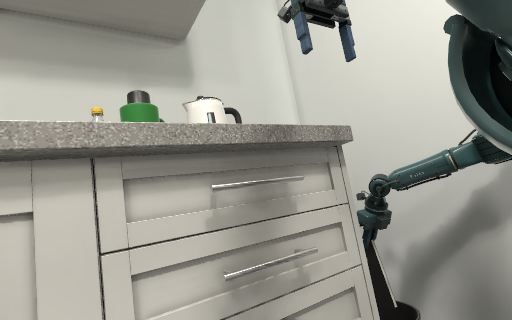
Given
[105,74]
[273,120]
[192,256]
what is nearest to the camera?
[192,256]

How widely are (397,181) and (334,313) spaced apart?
1.395 feet

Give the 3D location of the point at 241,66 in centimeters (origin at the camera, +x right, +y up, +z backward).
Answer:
(-7.0, 44.9, -134.9)

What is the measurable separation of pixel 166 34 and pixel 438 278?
4.431ft

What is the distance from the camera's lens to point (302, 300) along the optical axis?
0.554m

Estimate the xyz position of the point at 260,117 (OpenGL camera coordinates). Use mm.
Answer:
(21, 203, -1340)

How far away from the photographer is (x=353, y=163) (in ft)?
3.927

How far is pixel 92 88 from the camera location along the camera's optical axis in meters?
0.985

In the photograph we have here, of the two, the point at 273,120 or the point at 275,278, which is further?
the point at 273,120

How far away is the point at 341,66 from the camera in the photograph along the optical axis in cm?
122.2

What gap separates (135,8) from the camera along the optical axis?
0.988 meters

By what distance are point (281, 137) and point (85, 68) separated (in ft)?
2.699

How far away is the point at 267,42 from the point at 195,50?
42.6 cm

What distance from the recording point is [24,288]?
356mm

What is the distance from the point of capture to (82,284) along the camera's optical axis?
0.381 metres

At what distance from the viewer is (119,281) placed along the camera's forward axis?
0.403 m

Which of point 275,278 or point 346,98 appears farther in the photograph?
point 346,98

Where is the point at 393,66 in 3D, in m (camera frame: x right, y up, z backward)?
(0.501, 0.341, -1.025)

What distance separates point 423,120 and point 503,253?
44.5cm

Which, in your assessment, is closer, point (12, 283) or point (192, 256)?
point (12, 283)

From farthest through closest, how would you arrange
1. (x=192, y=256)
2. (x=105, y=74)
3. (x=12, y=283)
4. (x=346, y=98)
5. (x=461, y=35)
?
(x=346, y=98) → (x=105, y=74) → (x=192, y=256) → (x=12, y=283) → (x=461, y=35)

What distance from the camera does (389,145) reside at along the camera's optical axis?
3.461ft

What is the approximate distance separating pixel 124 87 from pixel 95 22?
0.251 metres
